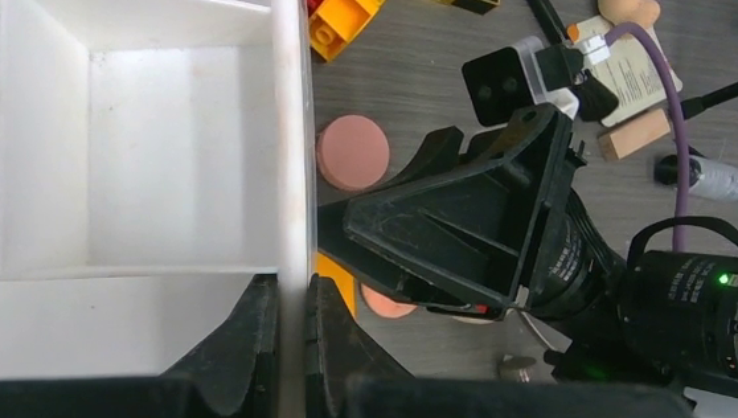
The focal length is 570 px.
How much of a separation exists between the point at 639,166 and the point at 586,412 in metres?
0.60

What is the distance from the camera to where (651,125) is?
1.864 ft

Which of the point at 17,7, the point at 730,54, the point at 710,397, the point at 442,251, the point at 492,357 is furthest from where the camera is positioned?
the point at 730,54

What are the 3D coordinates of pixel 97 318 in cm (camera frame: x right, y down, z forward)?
(-8.9, 3.6, 17.7)

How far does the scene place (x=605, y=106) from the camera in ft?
1.80

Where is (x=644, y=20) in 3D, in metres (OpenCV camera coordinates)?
(0.248, -0.171, 0.553)

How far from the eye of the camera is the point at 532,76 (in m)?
0.32

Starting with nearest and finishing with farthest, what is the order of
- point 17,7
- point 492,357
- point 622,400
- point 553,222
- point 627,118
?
1. point 622,400
2. point 17,7
3. point 553,222
4. point 492,357
5. point 627,118

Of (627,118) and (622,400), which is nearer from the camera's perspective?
(622,400)

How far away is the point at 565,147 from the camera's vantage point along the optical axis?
0.920 ft

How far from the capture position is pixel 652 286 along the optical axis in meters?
0.30

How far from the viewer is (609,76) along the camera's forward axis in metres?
0.57

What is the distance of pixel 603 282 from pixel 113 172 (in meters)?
0.25

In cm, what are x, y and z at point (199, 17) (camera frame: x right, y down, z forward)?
(-5.7, -6.3, 18.5)

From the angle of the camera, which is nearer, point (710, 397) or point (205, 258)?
point (205, 258)

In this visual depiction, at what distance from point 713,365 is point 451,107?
278 millimetres

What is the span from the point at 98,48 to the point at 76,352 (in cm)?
10.7

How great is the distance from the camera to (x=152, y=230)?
193 millimetres

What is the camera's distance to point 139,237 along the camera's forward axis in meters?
0.19

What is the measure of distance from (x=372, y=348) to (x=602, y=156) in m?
0.52

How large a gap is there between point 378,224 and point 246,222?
2.38 inches

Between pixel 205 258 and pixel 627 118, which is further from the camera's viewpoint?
pixel 627 118

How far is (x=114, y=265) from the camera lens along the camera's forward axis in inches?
7.52
